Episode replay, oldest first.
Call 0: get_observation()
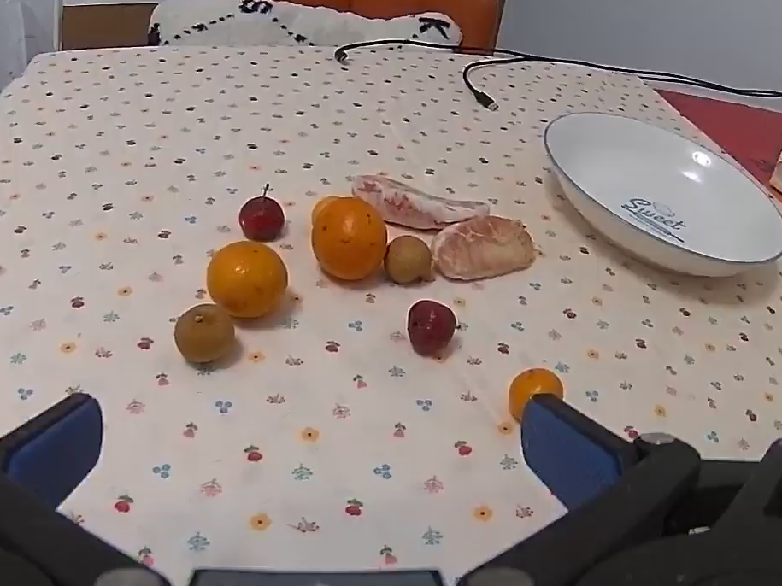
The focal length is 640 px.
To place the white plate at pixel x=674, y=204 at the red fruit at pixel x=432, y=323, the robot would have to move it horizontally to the left in the image.
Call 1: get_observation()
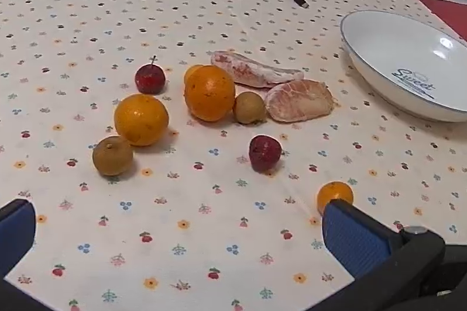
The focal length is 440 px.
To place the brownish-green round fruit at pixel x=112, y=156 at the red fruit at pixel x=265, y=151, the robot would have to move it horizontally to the right in the image.
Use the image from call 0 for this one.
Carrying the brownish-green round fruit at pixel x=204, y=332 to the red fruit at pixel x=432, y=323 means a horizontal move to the right in the frame.
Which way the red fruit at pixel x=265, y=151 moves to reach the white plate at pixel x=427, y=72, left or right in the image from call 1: right.
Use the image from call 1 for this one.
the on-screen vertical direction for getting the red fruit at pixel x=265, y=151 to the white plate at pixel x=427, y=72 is up
